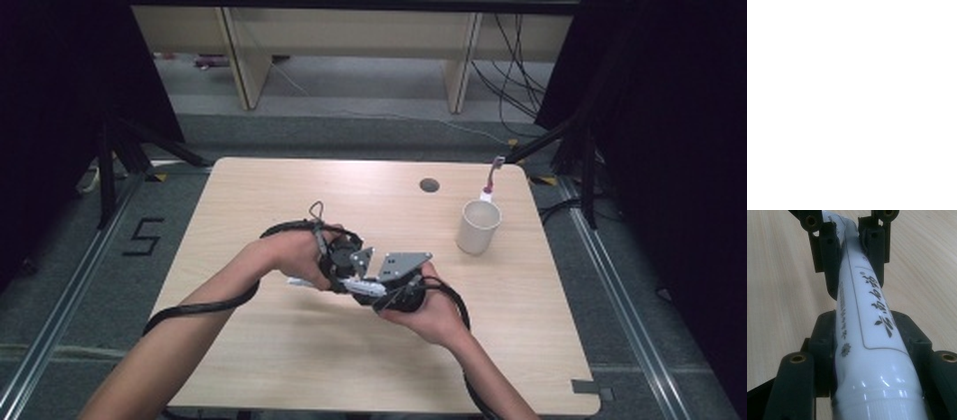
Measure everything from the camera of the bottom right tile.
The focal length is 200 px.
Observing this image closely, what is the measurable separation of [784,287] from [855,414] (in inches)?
7.18

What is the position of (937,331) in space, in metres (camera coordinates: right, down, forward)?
(0.079, 0.015, 0.185)

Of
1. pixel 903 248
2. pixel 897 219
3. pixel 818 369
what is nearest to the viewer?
pixel 818 369

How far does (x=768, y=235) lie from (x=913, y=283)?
0.663 feet

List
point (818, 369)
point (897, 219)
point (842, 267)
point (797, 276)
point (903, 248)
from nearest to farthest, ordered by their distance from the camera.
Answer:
point (818, 369) → point (842, 267) → point (797, 276) → point (903, 248) → point (897, 219)

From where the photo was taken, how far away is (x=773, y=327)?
0.175 m

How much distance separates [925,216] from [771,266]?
0.260 m

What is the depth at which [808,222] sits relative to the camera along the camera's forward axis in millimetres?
88

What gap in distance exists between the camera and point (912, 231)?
11.54 inches

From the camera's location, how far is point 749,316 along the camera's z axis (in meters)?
0.181

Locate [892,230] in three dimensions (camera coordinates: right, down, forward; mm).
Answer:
(60, -126, 293)

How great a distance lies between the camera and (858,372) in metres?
0.054

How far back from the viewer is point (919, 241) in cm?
27.8

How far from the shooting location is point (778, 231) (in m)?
0.271

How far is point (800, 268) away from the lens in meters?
0.227

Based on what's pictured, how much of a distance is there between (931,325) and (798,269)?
15.6 centimetres

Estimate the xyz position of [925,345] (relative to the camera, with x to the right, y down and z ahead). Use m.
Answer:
(0.026, 0.011, 0.072)

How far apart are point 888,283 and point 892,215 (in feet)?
0.421

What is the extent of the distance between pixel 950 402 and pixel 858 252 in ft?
0.269

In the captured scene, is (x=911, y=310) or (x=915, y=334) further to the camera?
(x=911, y=310)

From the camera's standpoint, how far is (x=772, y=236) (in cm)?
26.4

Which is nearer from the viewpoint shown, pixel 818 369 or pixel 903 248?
pixel 818 369

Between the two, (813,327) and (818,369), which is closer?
(818,369)
